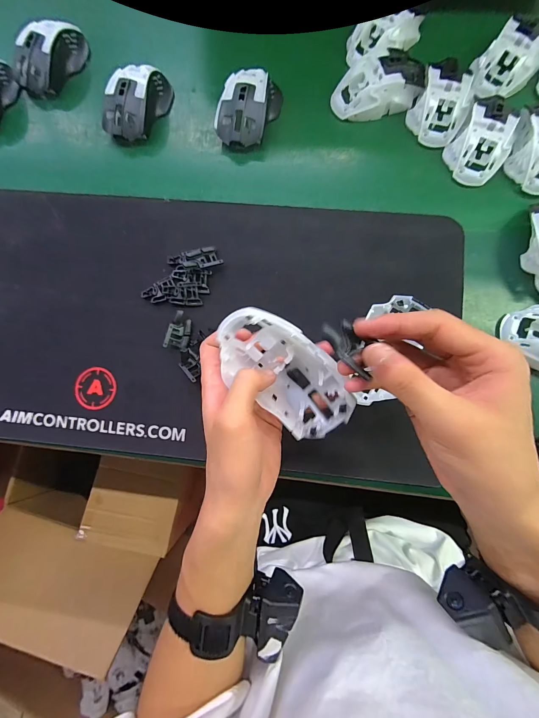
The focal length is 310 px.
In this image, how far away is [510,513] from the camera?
174mm

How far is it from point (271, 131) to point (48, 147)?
0.301m

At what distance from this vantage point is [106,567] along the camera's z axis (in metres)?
0.579

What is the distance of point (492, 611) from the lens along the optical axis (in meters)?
0.211

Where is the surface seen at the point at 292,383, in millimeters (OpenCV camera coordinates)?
(19, 21, 258)

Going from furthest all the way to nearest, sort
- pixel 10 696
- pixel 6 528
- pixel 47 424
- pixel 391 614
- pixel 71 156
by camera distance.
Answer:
pixel 10 696, pixel 6 528, pixel 71 156, pixel 47 424, pixel 391 614

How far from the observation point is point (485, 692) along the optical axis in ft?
0.657

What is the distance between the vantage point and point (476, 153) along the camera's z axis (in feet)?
1.188

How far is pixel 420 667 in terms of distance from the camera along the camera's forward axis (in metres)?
0.221

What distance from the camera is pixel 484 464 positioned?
0.169 metres

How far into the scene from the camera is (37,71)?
40.7 cm

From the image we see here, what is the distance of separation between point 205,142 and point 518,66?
0.387 meters

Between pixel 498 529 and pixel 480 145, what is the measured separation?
0.402m

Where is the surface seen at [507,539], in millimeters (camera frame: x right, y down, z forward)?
(147, 111, 190)

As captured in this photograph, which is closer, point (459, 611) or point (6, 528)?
point (459, 611)

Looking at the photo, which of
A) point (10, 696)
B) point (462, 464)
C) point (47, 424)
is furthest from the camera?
point (10, 696)

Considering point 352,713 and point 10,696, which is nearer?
point 352,713

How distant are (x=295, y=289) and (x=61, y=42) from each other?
45.9 centimetres

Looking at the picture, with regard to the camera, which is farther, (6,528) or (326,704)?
(6,528)

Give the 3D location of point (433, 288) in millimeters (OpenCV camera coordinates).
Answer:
(187, -81, 352)

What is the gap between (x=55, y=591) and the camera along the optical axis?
22.08 inches

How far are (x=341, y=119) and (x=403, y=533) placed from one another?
1.839ft

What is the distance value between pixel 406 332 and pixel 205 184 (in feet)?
1.095
